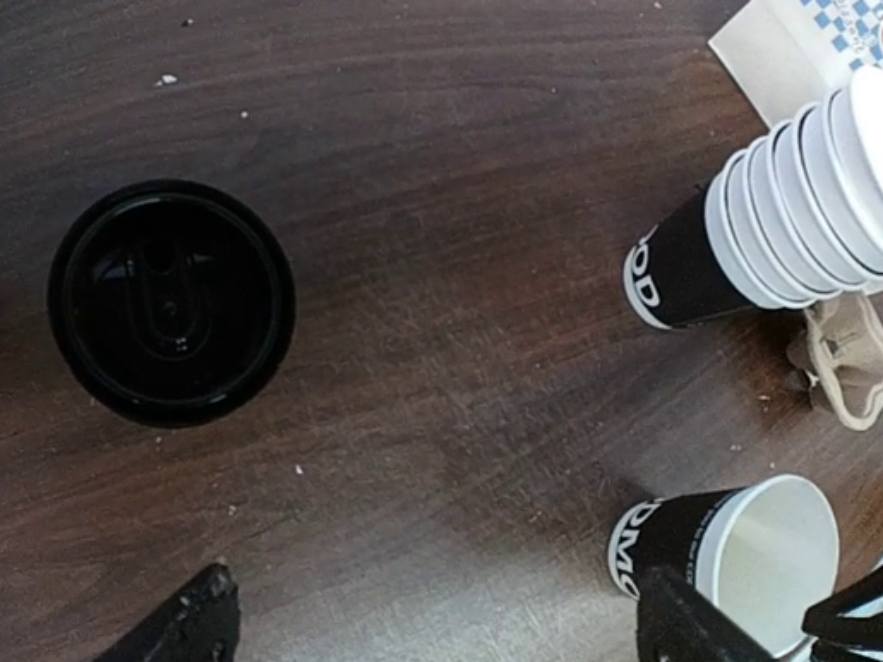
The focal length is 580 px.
If the frame were rotated by two half-turns, where would the lid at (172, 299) sit relative to the cup, right or left? Answer in JSON.
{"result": "left"}

Excluding the object nearer the right edge of the view, which one remains, the lid or the cup? Answer in JSON.
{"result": "the lid"}

